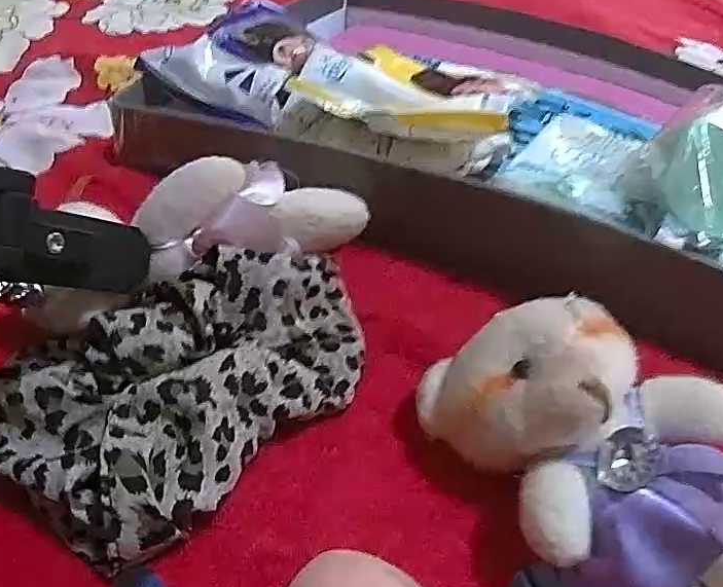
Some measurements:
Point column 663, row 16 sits 45.6 centimeters from the camera.
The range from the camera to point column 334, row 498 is 15.2 centimeters.
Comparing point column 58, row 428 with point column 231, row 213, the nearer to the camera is point column 58, row 428.
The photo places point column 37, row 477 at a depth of 12.8 centimeters.
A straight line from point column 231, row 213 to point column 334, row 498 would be 8.1 centimeters long.
